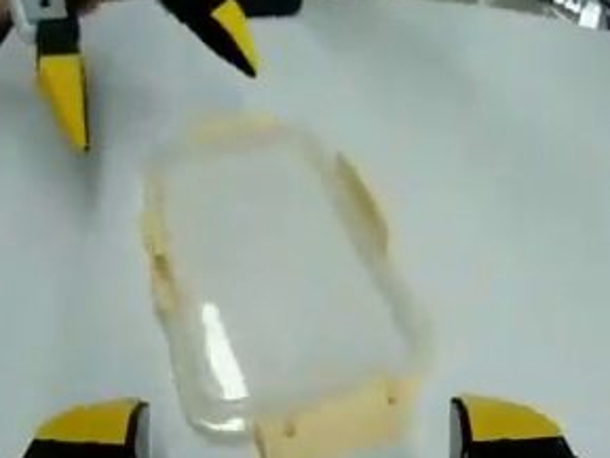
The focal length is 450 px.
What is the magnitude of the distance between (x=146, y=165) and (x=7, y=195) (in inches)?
3.54

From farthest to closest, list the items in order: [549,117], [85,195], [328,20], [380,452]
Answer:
[328,20] → [549,117] → [85,195] → [380,452]

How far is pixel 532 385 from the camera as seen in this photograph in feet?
0.606

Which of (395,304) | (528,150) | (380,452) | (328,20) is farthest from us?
(328,20)

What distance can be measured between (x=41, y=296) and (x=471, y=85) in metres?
0.380

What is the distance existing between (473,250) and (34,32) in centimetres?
26.7

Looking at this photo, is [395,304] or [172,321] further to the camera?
[395,304]

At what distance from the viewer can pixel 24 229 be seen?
0.209m

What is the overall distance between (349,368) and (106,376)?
0.102 m

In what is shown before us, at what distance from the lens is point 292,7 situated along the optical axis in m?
0.432

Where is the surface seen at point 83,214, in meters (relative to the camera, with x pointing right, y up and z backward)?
(-0.120, 0.006, -0.223)

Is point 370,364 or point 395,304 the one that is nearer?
point 370,364

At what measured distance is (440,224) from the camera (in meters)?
0.251

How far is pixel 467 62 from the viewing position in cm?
41.9

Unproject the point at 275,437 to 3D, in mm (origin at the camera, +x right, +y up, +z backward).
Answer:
(-11, -81, -159)

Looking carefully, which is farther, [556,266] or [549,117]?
[549,117]

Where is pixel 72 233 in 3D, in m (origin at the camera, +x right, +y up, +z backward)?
(-0.122, -0.004, -0.213)

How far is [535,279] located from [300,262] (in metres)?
0.133

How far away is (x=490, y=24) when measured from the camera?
20.64 inches

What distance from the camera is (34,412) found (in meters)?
0.148

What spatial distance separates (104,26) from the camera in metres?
0.388

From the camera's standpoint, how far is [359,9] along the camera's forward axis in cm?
48.1

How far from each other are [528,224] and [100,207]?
0.256m
